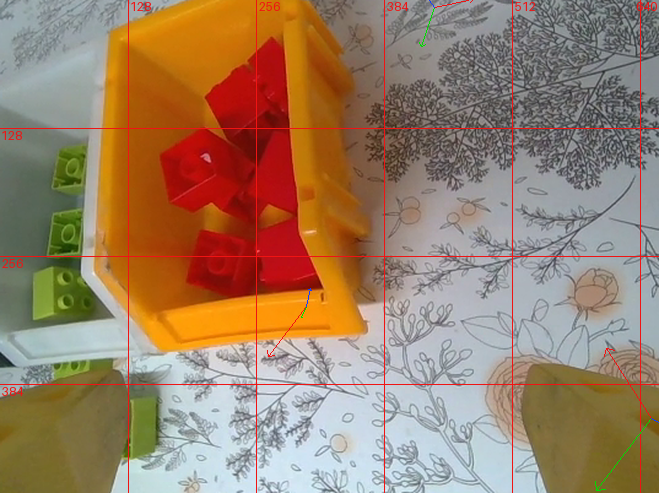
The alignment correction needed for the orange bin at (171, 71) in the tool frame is 9.0 cm left and 2.3 cm up.
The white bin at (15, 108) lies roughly 32.9 cm from the fingertips.
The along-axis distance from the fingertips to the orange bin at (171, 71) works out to 23.0 cm.
